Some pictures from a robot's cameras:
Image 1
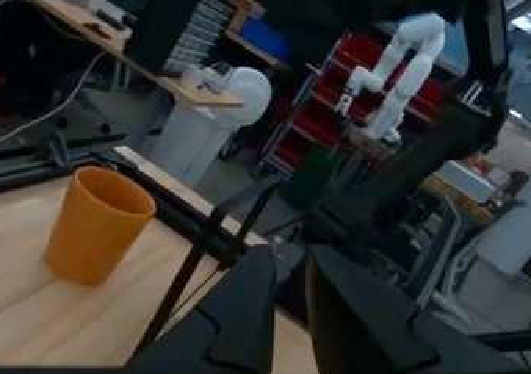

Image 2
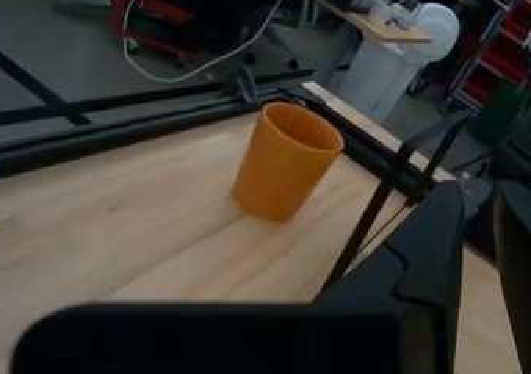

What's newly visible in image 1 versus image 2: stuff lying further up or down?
up
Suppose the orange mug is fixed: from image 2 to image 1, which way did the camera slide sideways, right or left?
right
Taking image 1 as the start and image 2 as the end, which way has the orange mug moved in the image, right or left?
right
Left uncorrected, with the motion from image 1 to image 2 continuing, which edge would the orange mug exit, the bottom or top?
top
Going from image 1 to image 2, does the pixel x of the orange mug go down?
no
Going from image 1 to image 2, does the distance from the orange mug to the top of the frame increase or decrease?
decrease
